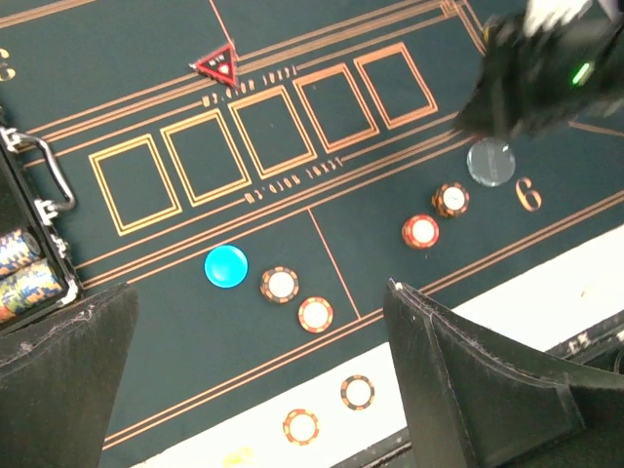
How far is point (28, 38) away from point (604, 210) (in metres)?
0.796

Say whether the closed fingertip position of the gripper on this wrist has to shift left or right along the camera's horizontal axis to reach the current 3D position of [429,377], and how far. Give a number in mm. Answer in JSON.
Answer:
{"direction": "right", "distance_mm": 48}

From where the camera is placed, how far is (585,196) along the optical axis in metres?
0.599

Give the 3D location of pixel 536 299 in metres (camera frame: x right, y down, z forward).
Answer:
(0.287, 0.084, 0.557)

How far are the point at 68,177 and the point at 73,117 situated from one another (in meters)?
0.079

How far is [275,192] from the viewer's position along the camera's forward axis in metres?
0.527

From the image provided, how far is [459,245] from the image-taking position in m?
0.553

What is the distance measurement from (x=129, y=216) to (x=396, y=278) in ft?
1.094

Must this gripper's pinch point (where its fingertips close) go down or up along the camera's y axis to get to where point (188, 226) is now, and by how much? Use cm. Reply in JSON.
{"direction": "up", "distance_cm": 2.9}

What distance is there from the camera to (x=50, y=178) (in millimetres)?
480

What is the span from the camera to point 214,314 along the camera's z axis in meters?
0.486

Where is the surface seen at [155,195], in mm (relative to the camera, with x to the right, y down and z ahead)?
(-190, -47, 501)

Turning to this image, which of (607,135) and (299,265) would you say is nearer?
(299,265)

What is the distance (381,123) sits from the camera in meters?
0.569

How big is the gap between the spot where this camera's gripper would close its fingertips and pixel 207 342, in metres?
0.362

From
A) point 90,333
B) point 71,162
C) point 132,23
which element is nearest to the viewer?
point 90,333

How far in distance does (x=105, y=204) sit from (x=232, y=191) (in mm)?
152

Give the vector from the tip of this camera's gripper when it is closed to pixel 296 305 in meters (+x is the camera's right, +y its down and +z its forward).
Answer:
(-0.001, 0.065, 0.355)

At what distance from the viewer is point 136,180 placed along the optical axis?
1.643ft

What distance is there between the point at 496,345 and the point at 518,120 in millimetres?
336

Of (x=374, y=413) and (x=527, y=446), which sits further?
(x=374, y=413)

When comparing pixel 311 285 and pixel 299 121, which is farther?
pixel 299 121

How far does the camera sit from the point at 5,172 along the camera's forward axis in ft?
1.473

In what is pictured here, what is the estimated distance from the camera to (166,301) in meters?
0.480

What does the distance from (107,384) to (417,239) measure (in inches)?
17.82

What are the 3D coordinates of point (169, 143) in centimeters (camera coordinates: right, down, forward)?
(-17.9, -11.3, 51.7)

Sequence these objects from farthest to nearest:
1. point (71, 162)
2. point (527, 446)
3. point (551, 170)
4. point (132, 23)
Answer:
point (551, 170) → point (132, 23) → point (71, 162) → point (527, 446)
